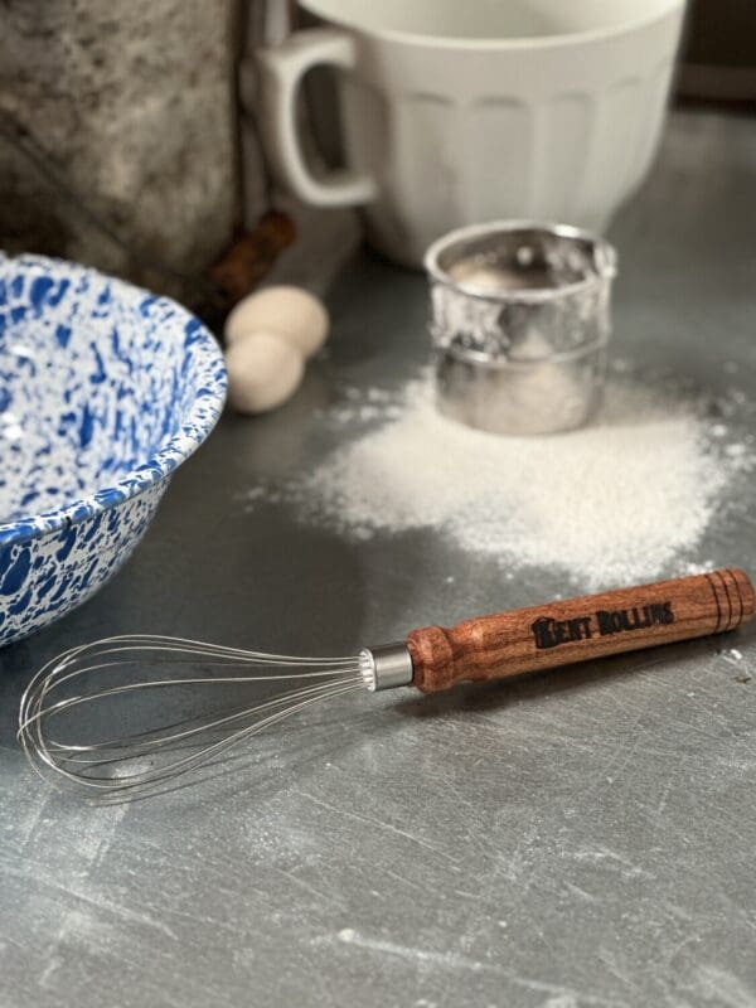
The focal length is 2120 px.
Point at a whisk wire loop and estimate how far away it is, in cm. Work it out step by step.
Position in the image: (171, 737)
Edge pixels: (18, 735), (363, 672)
Span in the image = sqrt((363 - 18)**2 + (735 - 672)**2) = 351 px
Physical span ~ 12.8 cm
Depth = focal length * physical span / span in the image = 2120 * 12.8 / 351 = 77.3 cm
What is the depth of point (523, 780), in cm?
74.3
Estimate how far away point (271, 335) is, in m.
0.972
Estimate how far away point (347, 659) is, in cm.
78.5
